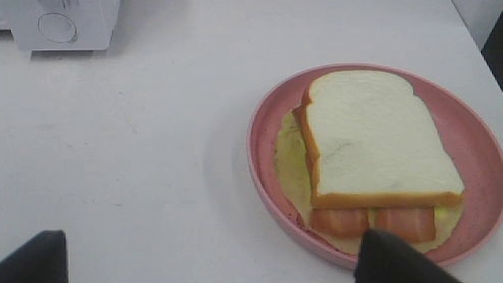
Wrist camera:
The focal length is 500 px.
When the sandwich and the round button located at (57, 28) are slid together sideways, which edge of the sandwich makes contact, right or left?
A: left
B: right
A
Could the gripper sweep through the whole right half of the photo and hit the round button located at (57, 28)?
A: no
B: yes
A
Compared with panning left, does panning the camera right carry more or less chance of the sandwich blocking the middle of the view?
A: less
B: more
B
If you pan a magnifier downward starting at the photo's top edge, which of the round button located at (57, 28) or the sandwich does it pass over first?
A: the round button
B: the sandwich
A
